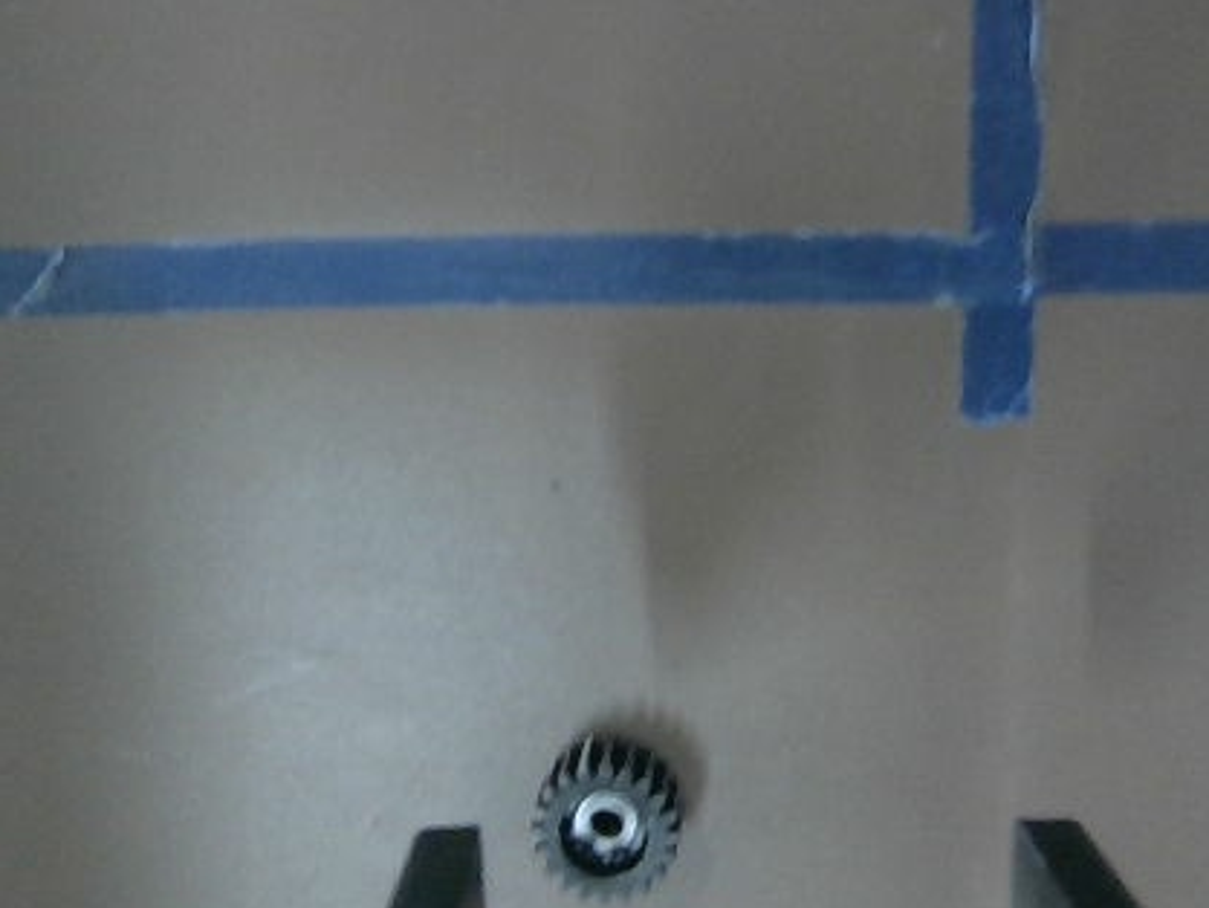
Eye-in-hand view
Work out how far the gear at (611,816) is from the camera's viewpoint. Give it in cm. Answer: 20.2 cm
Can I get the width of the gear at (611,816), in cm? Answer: 2.2 cm
